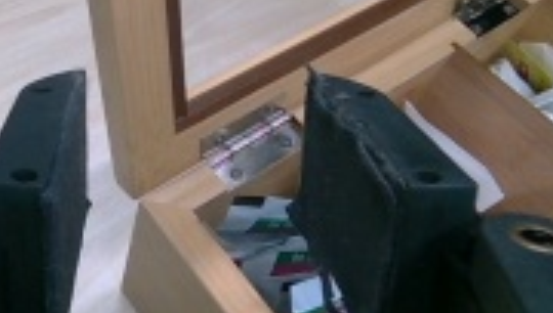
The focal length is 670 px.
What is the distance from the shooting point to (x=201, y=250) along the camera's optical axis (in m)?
0.204

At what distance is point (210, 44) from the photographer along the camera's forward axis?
8.29 inches

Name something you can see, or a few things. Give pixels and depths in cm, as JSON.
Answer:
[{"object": "lid hinge", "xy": [247, 139], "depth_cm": 23.1}]

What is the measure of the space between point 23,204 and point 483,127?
241mm

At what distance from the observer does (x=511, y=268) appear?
73 mm

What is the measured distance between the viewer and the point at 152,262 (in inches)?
8.90

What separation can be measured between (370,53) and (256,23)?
5.9cm

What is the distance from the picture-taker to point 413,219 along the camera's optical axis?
0.082 metres

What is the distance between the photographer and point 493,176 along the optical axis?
0.280 meters

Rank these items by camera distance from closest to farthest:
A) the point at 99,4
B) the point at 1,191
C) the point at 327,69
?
the point at 1,191, the point at 99,4, the point at 327,69

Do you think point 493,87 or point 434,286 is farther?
point 493,87

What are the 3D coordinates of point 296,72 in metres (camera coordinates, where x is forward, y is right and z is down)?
(0.240, 0.006, -0.030)

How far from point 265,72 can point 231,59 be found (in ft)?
0.047

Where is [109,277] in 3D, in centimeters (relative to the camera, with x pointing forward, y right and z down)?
(26.9, -6.8, 5.0)

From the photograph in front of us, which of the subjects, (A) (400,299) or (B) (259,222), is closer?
(A) (400,299)

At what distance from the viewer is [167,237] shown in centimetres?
20.5

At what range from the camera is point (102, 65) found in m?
0.183
